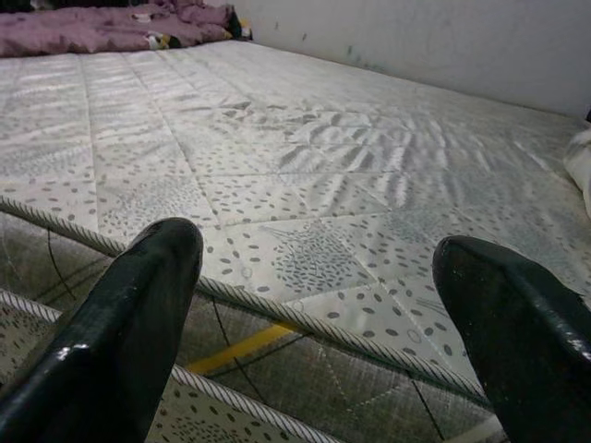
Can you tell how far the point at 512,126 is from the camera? 940 millimetres.
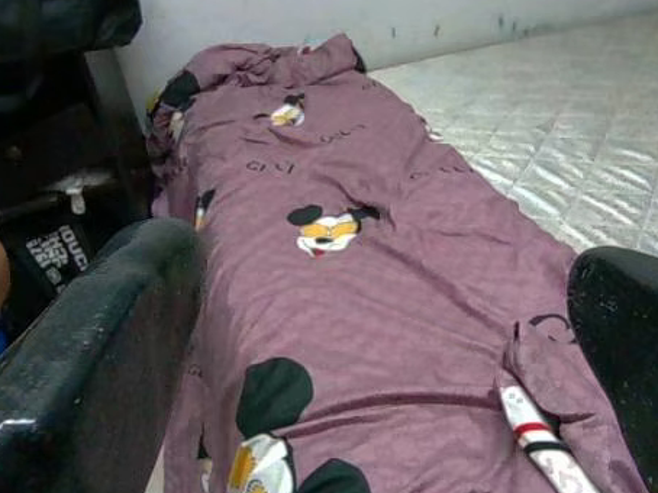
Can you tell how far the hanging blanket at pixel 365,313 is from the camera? 611 millimetres.
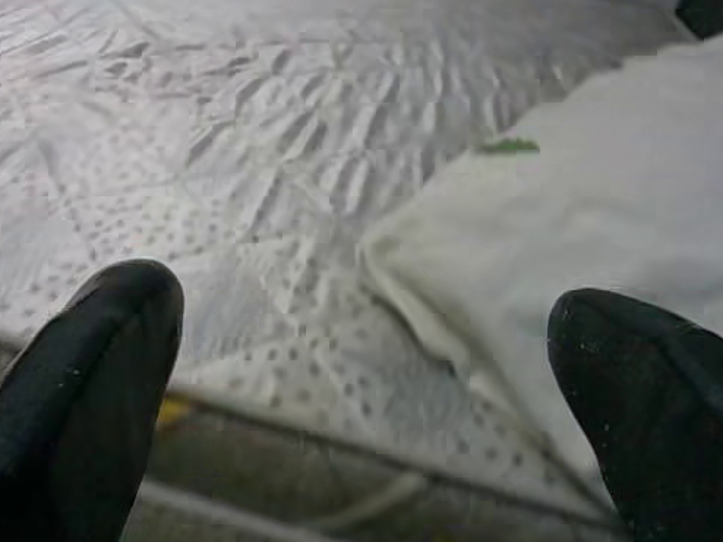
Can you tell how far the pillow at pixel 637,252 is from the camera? 327 millimetres.
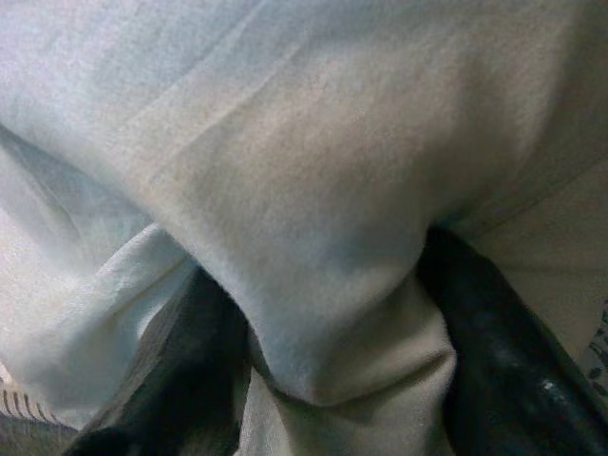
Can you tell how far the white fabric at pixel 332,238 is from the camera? 56 millimetres.
